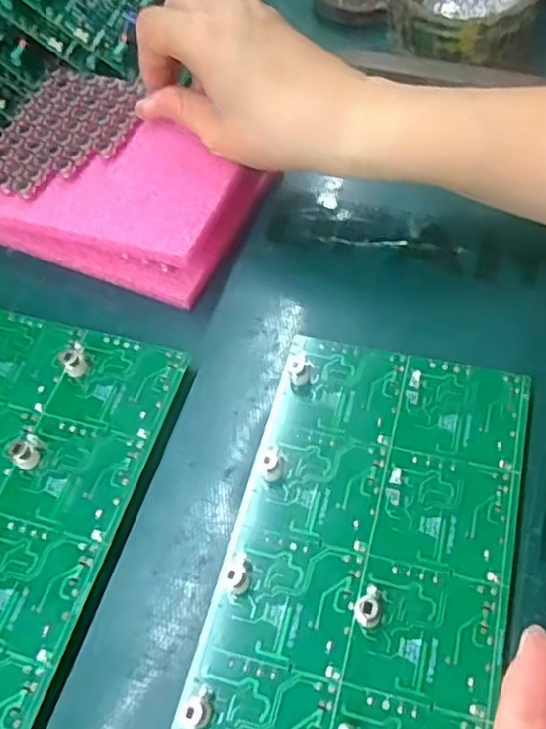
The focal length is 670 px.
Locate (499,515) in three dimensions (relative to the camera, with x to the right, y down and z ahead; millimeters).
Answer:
(90, 60, 261)

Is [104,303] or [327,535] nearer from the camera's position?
[327,535]

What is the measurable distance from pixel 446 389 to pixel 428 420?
1.7cm

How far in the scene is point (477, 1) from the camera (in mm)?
435

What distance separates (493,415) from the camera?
0.283 m

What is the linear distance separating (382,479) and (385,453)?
1.2 cm

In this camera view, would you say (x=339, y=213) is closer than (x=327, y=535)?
No

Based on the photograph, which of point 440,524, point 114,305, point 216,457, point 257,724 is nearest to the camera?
point 257,724

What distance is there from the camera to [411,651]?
0.240m

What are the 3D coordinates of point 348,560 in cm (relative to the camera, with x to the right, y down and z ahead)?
(3.0, 7.6, 26.0)

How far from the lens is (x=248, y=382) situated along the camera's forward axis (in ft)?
1.040

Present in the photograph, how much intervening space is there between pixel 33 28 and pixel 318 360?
0.256 m

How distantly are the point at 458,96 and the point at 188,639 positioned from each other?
0.849 ft

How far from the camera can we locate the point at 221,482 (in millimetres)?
293

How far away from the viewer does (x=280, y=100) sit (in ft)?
0.981

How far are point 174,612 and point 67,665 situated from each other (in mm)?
42

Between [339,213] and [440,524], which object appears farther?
[339,213]

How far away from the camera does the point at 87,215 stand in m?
0.336

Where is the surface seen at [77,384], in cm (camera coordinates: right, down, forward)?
(-8.9, 0.9, 31.4)

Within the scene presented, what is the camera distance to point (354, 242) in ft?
1.156

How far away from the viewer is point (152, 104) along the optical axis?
354mm

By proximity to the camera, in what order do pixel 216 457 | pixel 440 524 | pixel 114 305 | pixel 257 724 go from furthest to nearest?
1. pixel 114 305
2. pixel 216 457
3. pixel 440 524
4. pixel 257 724

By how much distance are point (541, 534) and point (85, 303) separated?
0.241 metres
